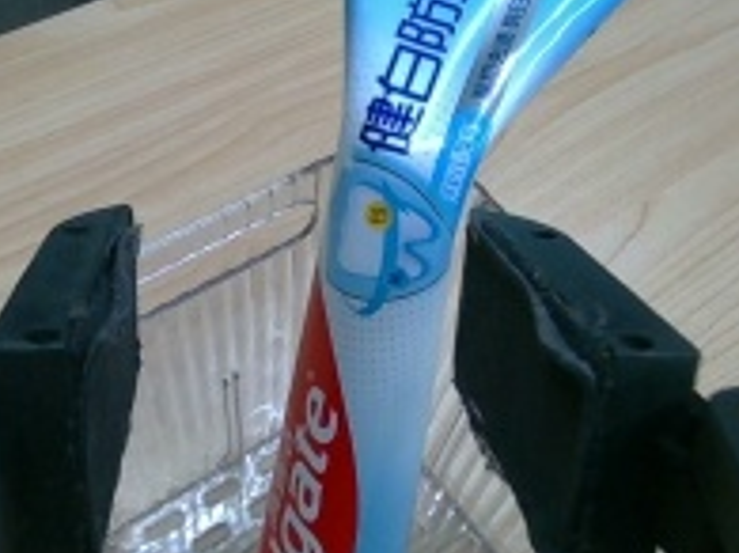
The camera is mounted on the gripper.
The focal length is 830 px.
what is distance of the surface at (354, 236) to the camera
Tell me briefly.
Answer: Estimated at 15.8 cm.
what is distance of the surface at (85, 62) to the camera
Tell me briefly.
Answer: Estimated at 35.6 cm.
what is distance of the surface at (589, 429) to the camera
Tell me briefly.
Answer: Estimated at 7.9 cm.
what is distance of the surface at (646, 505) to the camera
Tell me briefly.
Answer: Estimated at 8.1 cm.
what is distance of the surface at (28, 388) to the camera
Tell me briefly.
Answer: Estimated at 7.0 cm.
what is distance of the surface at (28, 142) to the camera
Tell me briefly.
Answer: Estimated at 32.5 cm.
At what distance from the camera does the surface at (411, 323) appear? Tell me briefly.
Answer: About 15.9 cm from the camera.
